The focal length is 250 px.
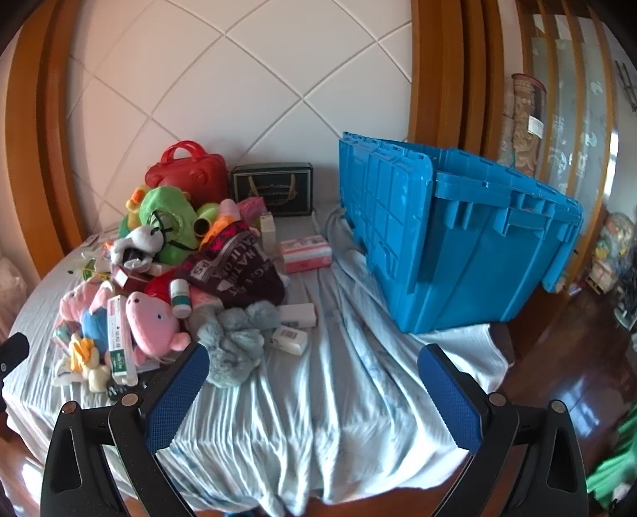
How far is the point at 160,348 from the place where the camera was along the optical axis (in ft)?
1.069

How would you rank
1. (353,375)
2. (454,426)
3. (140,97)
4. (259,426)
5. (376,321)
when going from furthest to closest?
(140,97), (376,321), (353,375), (259,426), (454,426)

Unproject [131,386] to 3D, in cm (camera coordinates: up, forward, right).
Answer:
(-20.7, 29.2, -31.0)

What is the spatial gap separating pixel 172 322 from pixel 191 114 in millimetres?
831

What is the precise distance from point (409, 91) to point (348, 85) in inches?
12.23

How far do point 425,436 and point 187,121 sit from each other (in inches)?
46.50

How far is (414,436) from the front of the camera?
0.328 meters

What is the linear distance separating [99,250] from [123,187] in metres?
0.573

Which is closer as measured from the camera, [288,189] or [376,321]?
[376,321]

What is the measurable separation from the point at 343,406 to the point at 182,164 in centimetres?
87.3

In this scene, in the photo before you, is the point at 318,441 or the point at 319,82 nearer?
the point at 318,441

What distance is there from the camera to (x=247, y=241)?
53.2 cm

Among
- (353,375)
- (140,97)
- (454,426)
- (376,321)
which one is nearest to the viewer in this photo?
(454,426)

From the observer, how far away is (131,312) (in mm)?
299

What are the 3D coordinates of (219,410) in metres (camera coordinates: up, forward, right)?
(-0.229, 0.311, -0.149)

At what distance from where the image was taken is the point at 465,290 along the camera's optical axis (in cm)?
40.2

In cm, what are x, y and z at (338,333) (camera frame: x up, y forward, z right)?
(-14.2, 46.6, 3.8)

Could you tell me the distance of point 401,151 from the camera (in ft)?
1.137

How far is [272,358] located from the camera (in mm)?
408

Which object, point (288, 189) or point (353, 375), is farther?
point (288, 189)

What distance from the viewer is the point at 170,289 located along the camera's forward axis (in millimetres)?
402

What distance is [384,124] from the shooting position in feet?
3.317

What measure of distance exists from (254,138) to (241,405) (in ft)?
3.046
